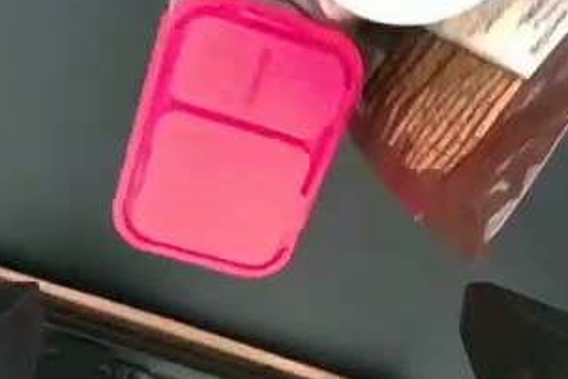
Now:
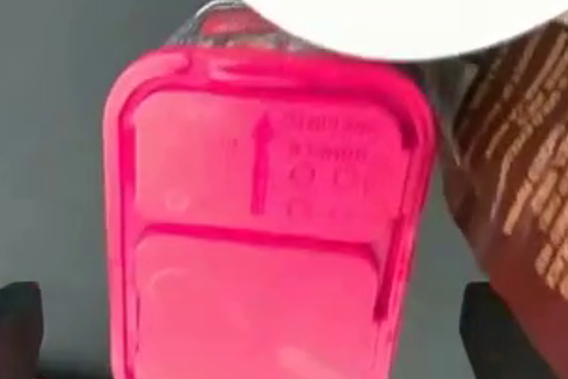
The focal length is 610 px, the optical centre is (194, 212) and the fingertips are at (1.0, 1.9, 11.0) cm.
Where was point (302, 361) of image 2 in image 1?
[251, 214]
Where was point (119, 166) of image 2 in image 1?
[163, 58]
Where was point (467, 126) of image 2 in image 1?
[374, 88]
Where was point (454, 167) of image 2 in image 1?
[359, 115]
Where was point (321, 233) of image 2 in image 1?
[283, 129]
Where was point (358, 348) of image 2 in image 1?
[287, 211]
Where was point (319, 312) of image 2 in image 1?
[269, 182]
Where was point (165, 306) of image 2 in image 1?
[170, 162]
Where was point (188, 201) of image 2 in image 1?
[206, 92]
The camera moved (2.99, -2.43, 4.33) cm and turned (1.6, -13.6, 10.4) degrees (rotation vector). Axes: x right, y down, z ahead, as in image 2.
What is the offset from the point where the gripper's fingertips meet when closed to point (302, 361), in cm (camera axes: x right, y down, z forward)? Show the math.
Match in image 1: (251, 214)
Lens distortion: small
Corrected for the turn = (251, 214) rotated by (-1.6, 13.6, -10.4) degrees = (403, 207)
Parallax in y = 207 − 361 = -154 px
Pixels from centre = 207 − 212 = -5 px
Depth = (focal length × move down − pixels from centre × move ahead) ÷ parallax = (610 × (-2.43) − (-5) × 4.33) ÷ (-154) = (-1482.3 − (-21.65)) ÷ (-154) = -1460.65 ÷ (-154) = 9.5 cm
Right of the camera = (x − centre x) × depth ÷ focal length = (302 − 194) × 9.5 ÷ 610 = 1.7 cm
Down from the camera = (y − centre y) × depth ÷ focal length = (361 − 212) × 9.5 ÷ 610 = 2.3 cm
Offset = (right, down, depth) − fingertips = (1.7, 2.3, 9.5) − (1.0, 1.9, 11.0) = (0.7, 0.4, -1.5) cm
If I closed now, would that point be between the fingertips? yes
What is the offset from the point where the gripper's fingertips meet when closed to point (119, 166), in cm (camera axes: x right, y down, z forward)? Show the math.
Match in image 1: (163, 58)
Lens distortion: small
Corrected for the turn = (163, 58) rotated by (-1.6, 13.6, -10.4) degrees = (282, 69)
Parallax in x = 282 − 119 = 163 px
Pixels from centre = 282 − 194 = 88 px
Depth = (focal length × move right − pixels from centre × move ahead) ÷ parallax = (610 × 2.99 − 88 × 4.33) ÷ 163 = (1823.9 − 381.04) ÷ 163 = 1442.86 ÷ 163 = 8.9 cm
Right of the camera = (x − centre x) × depth ÷ focal length = (119 − 194) × 8.9 ÷ 610 = -1.1 cm
Down from the camera = (y − centre y) × depth ÷ focal length = (166 − 212) × 8.9 ÷ 610 = -0.7 cm
Offset = (right, down, depth) − fingertips = (-1.1, -0.7, 8.9) − (1.0, 1.9, 11.0) = (-2.1, -2.6, -2.1) cm
If I closed now, would that point be between the fingertips? no
